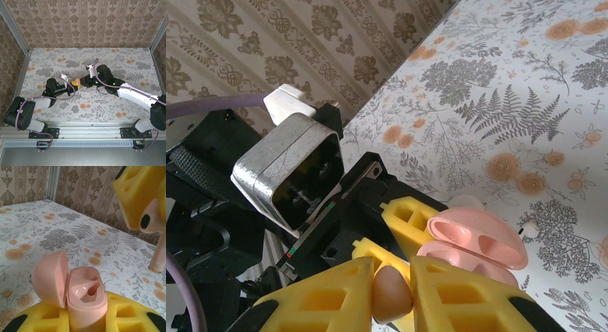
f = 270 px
Measure how much further back the open case seen at <476, 244> is relative to the earbud seen at <391, 294>. A rough figure will do.
roughly 4 centimetres

Measure how much further back pixel <533, 110> is relative to pixel <297, 124>. A rough figure will do.
roughly 24 centimetres

Measure how much further back pixel <230, 82> is relative to pixel <258, 160>. A rough figure will do.
roughly 42 centimetres

